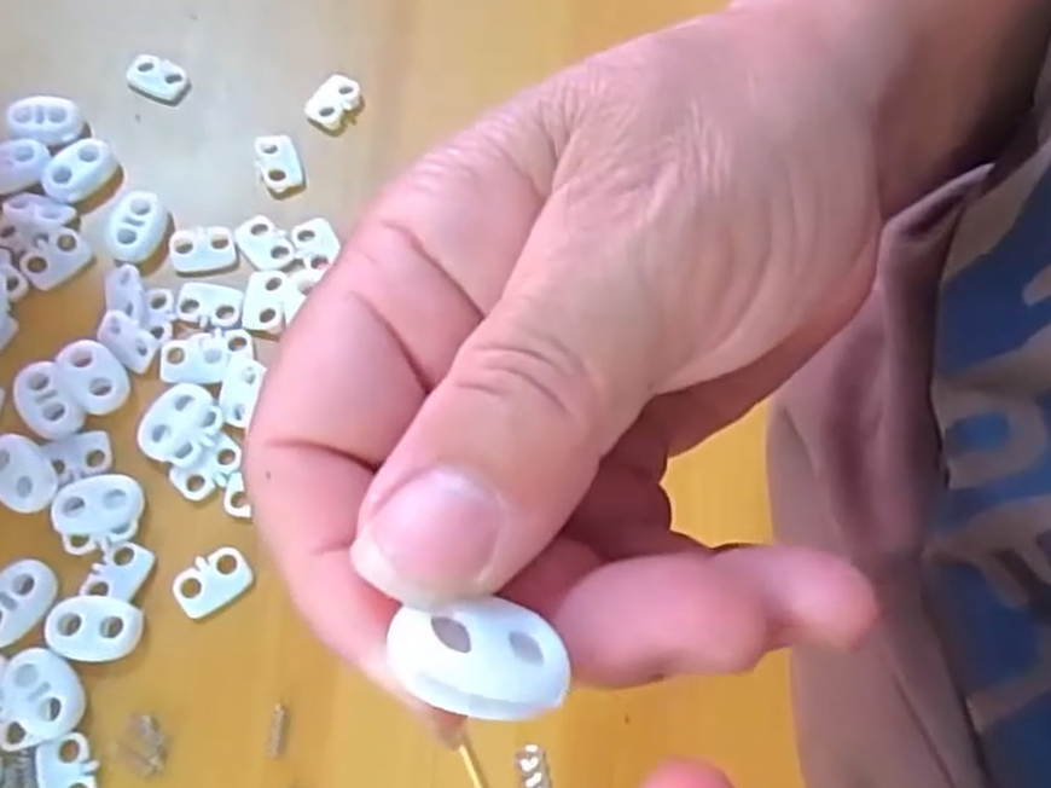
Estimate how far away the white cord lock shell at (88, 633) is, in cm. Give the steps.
Endpoints: (44, 628), (143, 628)
Real size ≈ 2.5 cm
Size in the image = 143 − 44 = 99 px
Focal length ≈ 910 px
Depth = focal length × real size ÷ size in the image = 910 × 2.5 ÷ 99 = 23.0 cm
